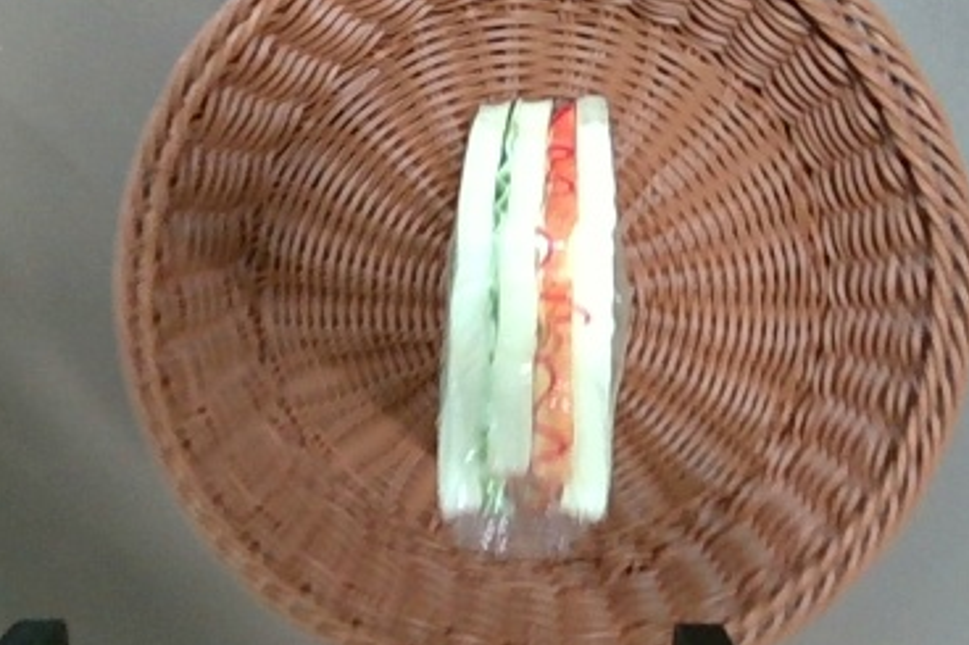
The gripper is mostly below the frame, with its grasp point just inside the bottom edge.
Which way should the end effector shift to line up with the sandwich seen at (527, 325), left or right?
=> Hmm, right.
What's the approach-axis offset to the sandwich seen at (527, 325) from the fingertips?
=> Still 15.0cm.
